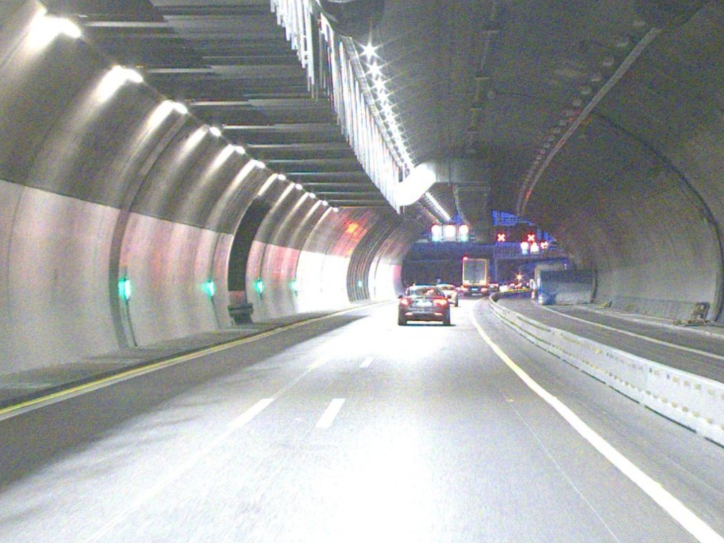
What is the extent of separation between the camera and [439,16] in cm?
5842

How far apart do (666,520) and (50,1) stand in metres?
17.2

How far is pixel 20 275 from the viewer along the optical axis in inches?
1490

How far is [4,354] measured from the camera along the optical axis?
117ft

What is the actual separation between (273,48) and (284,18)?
4.77 m

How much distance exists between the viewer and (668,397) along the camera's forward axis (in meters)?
28.7

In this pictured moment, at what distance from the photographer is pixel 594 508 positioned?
16230mm

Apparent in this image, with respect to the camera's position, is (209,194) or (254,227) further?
(254,227)

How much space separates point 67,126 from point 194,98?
9733 millimetres

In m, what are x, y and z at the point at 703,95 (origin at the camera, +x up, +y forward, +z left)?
(4.77, 65.34, -9.28)

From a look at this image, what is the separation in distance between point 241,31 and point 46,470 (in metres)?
16.6

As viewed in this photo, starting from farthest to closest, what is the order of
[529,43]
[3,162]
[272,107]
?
[529,43], [272,107], [3,162]

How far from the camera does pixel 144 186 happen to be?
49908 mm

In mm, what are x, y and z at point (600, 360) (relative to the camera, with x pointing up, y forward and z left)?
(-1529, 41768, -4138)

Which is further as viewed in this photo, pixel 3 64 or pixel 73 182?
pixel 73 182

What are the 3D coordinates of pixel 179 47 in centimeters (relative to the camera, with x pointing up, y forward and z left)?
(340, 3702, 279)

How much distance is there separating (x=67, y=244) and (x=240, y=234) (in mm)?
31695

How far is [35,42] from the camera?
3210cm

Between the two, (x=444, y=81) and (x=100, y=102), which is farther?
(x=444, y=81)

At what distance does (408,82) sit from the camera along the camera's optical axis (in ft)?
233

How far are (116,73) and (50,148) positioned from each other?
6.29 ft

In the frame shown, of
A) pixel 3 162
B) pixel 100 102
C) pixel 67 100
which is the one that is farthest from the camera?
pixel 100 102

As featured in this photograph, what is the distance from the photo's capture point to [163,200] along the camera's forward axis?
53.7m
